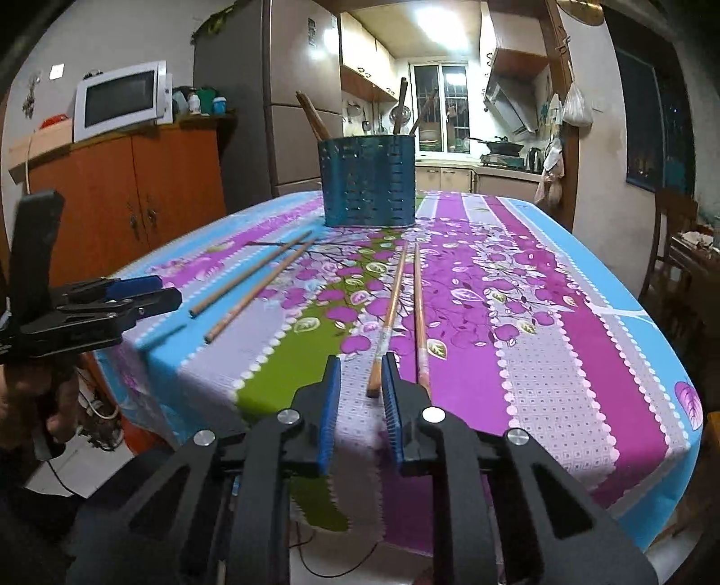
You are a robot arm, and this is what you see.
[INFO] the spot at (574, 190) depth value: 42.2 in
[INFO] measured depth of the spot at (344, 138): 13.7 in
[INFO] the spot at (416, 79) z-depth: 109.1 in
